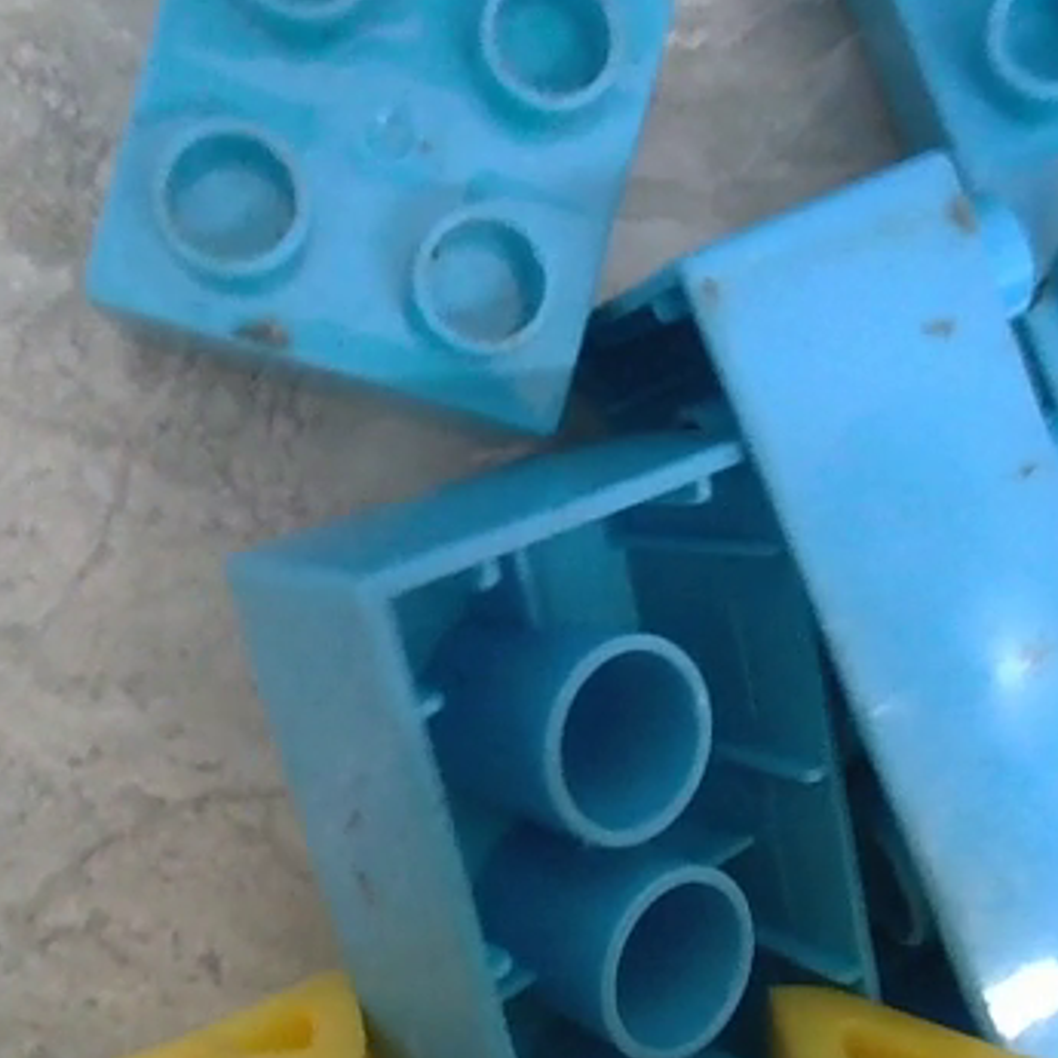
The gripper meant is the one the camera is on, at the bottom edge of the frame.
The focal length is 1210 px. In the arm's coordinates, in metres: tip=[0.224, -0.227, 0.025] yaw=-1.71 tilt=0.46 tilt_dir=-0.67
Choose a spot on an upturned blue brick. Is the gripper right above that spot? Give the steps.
Upturned blue brick: pixel (611, 878)
Going straight down, the gripper lands at: (583, 1055)
Gap right in the picture ≈ -0.003 m
Gap up in the picture ≈ 0.019 m
Picture right, in the arm's axes = (cos(yaw), sin(yaw)) = (cos(-1.71), sin(-1.71)) = (-0.139, -0.990)
Picture up, in the arm's axes = (-sin(yaw), cos(yaw)) = (0.990, -0.139)
Move = gap right × picture right + gap up × picture up = -0.003 × (-0.139, -0.990) + 0.019 × (0.990, -0.139) = (0.019, 0.000) m
Goal = tip + move = (0.224, -0.227) + (0.019, 0.000) = (0.243, -0.227) m
Distance to move = √(0.019² + 0.000²) = 0.019 m
Lined up (within 0.02 m)? 0.019 < 0.02, so yes
